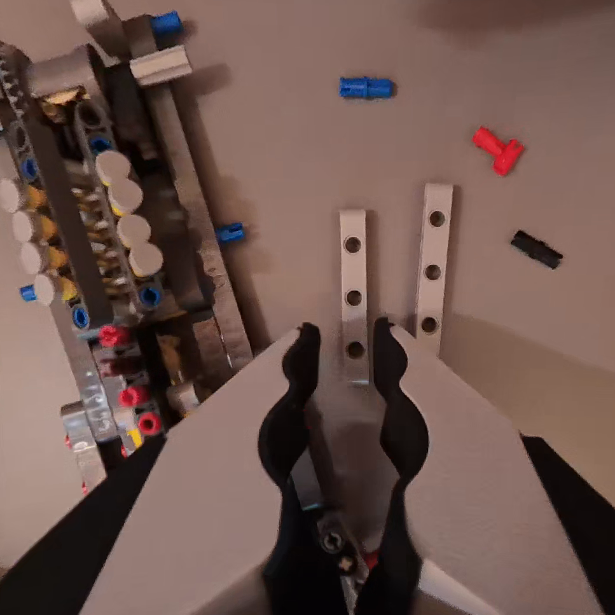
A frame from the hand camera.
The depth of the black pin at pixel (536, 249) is 16.0 centimeters.
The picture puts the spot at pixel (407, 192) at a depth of 17.0 centimeters.
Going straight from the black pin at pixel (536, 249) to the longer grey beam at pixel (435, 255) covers 3.2 centimeters.
